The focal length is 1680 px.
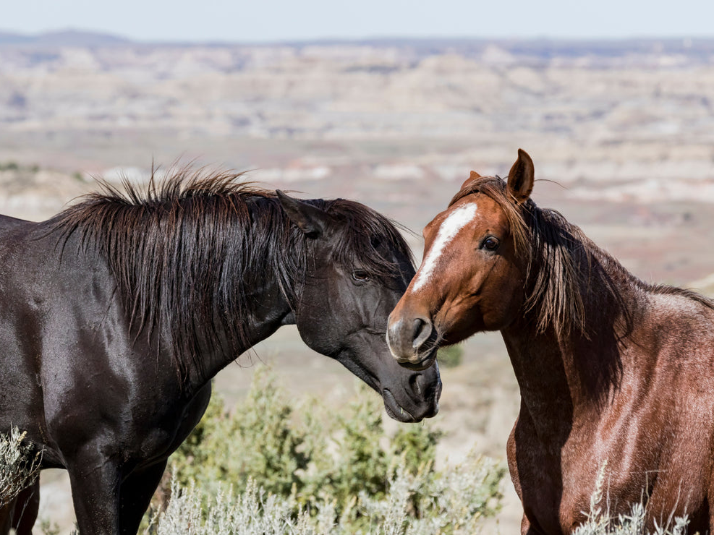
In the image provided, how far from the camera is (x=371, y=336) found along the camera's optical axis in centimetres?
686

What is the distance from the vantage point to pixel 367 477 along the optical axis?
12656mm

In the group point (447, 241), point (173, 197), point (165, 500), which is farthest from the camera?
point (165, 500)

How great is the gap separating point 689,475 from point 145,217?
2624 millimetres

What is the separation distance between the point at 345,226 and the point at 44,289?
1.30 m

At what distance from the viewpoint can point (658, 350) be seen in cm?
680

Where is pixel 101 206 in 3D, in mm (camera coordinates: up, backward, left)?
(275, -7550, 1148)

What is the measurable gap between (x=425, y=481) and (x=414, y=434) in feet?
6.24

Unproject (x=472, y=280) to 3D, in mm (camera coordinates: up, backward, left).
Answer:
(-49, -6144, -421)

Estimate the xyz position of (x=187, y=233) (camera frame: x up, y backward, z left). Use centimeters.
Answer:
(15, -728, 73)

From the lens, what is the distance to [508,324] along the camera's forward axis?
21.1ft

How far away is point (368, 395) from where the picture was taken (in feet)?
42.8

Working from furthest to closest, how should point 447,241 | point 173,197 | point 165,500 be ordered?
point 165,500, point 173,197, point 447,241

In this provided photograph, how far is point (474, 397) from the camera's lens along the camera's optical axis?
3499 cm

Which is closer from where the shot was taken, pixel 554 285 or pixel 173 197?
pixel 554 285

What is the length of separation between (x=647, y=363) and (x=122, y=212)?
2.40 m

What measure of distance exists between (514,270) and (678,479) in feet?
3.41

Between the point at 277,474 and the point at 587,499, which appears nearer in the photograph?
the point at 587,499

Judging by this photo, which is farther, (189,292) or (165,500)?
(165,500)

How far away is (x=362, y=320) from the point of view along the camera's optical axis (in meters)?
6.86

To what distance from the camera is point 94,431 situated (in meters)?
6.75

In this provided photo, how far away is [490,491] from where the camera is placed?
11.4 metres

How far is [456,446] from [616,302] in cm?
2086
